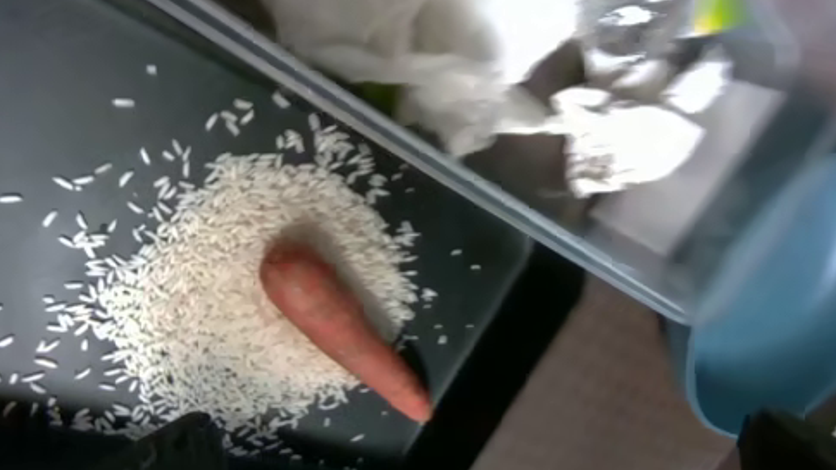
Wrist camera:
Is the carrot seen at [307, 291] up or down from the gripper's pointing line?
Down.
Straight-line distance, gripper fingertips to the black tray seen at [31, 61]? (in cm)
19.7 centimeters.
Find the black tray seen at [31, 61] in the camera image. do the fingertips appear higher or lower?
Lower.
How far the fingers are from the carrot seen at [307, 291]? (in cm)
14.6 centimeters.
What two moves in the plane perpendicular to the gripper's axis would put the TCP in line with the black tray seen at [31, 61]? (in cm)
Left 14.8 centimeters; up 4.6 centimeters.
